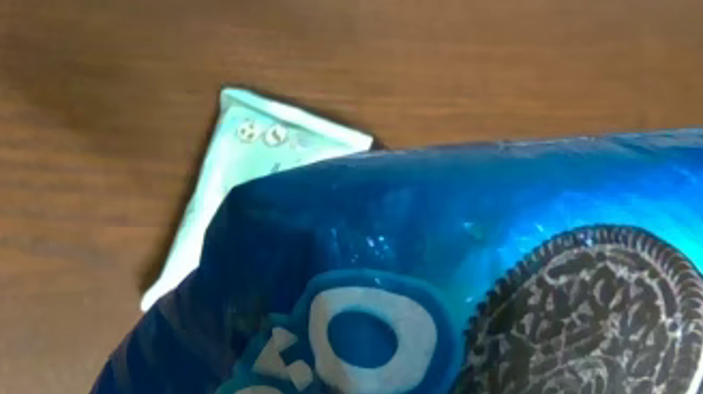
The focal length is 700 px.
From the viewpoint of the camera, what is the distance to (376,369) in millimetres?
77

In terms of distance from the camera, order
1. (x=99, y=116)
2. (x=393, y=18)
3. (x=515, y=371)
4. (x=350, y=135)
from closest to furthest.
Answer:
(x=515, y=371) → (x=99, y=116) → (x=350, y=135) → (x=393, y=18)

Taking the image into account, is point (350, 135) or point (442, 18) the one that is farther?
point (442, 18)

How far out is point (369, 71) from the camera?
1.406 ft

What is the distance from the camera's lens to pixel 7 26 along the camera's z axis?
352 millimetres

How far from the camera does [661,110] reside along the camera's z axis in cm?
52.2

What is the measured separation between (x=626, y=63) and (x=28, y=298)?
431 millimetres

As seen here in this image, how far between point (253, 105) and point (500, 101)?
0.171 meters

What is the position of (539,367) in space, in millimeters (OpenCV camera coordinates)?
(22, 20, 81)

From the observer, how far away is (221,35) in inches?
15.58

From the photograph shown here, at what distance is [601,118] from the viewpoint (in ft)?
1.630

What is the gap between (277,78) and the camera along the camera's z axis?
0.404 m

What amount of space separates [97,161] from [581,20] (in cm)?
35.2

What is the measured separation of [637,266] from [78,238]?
1.027 feet

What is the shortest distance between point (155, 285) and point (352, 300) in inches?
11.54

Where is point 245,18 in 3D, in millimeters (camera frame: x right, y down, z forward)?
(-61, -103, 403)

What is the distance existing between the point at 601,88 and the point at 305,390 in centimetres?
46.9

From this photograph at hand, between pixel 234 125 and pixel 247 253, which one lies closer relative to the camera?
pixel 247 253

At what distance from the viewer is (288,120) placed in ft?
1.293

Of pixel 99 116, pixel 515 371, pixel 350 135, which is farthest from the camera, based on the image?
pixel 350 135

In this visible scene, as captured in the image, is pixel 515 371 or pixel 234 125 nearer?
pixel 515 371

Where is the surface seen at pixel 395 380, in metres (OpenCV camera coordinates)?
(0.005, 0.020, 0.077)

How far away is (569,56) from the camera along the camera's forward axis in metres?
0.496
